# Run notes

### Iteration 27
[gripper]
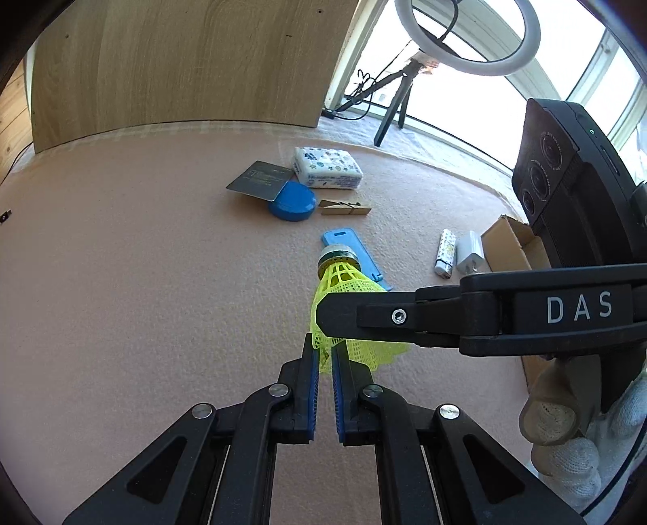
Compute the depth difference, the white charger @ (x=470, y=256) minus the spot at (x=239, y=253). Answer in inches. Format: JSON {"value_in": 2.6}
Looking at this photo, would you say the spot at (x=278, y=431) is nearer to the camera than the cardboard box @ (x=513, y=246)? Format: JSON {"value": true}
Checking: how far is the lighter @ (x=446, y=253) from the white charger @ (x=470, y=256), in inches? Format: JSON {"value_in": 1.3}
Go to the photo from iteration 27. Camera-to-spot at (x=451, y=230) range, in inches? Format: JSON {"value_in": 13.0}
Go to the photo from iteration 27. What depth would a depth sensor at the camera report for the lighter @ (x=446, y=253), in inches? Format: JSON {"value_in": 10.9}

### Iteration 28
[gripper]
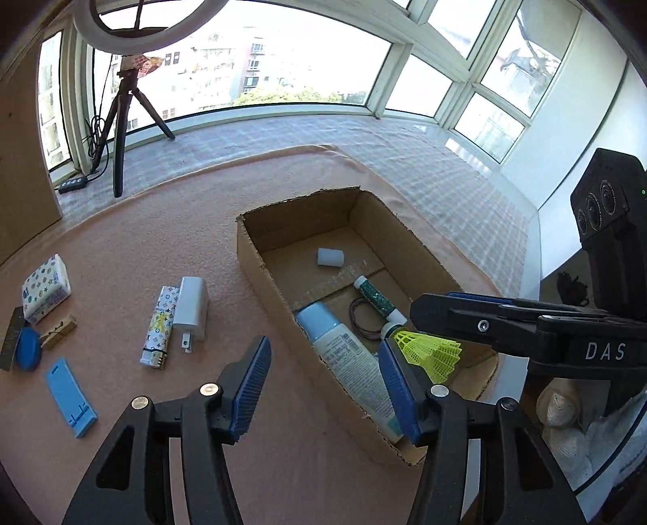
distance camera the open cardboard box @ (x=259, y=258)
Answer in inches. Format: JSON {"value_in": 7.5}

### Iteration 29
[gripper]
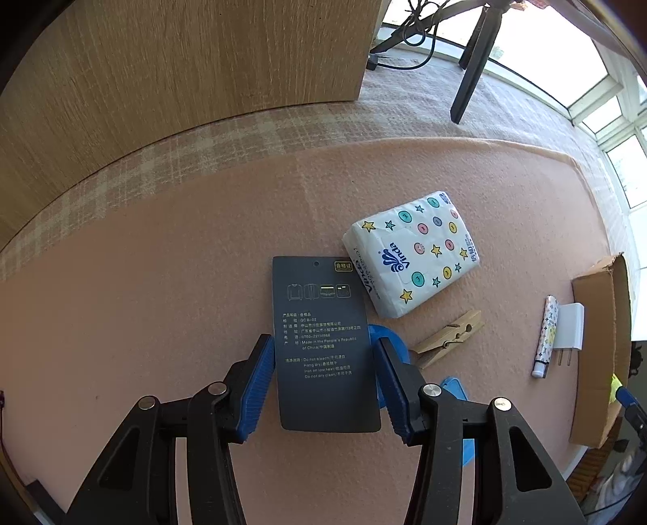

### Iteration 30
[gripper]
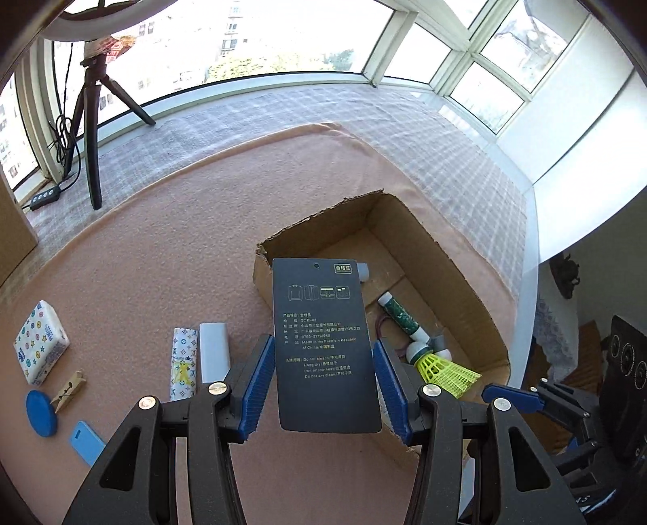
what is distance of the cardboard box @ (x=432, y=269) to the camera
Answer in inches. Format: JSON {"value_in": 10.6}
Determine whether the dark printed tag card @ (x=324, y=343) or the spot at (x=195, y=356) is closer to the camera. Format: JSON {"value": "dark printed tag card @ (x=324, y=343)"}
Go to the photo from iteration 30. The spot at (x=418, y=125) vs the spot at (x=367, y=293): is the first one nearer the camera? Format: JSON {"value": false}
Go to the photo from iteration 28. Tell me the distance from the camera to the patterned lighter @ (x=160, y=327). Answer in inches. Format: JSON {"value_in": 7.3}
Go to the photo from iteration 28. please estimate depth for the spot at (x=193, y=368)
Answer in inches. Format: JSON {"value_in": 7.3}
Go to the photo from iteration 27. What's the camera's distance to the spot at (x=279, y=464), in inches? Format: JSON {"value_in": 5.0}
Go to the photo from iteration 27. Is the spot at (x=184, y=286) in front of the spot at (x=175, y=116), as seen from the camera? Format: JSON {"value": true}
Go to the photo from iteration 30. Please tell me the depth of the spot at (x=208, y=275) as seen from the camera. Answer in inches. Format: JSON {"value_in": 8.8}
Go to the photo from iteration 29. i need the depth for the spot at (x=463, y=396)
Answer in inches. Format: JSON {"value_in": 5.6}
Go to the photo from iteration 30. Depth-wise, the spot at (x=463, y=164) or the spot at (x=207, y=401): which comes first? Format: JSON {"value": "spot at (x=207, y=401)"}
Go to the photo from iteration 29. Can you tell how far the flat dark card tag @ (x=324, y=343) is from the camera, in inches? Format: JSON {"value_in": 4.7}
